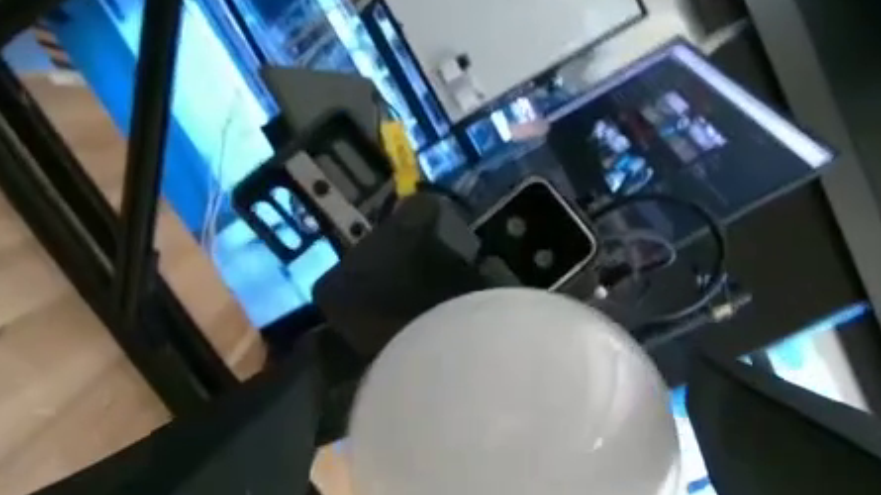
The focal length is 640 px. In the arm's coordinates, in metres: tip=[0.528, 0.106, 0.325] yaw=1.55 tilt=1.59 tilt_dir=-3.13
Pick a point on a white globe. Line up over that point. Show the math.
White globe: pixel (507, 436)
Spot straight below the gripper: (493, 386)
Offset right in the image ≈ 0.007 m
Offset up in the image ≈ -0.004 m
Image right, in the arm's axes = (cos(yaw), sin(yaw)) = (cos(1.55), sin(1.55)) = (0.021, 1.000)
Image up, in the arm's axes = (-sin(yaw), cos(yaw)) = (-1.000, 0.021)
Move = offset right × image right + offset up × image up = 0.007 × (0.021, 1.000) + (-0.004) × (-1.000, 0.021) = (0.004, 0.007) m
New position = tip + move = (0.528, 0.106) + (0.004, 0.007) = (0.532, 0.113) m
Distance to move = √(0.004² + 0.007²) = 0.008 m
Already lined up (within 0.02 m)? 0.008 < 0.02, so yes
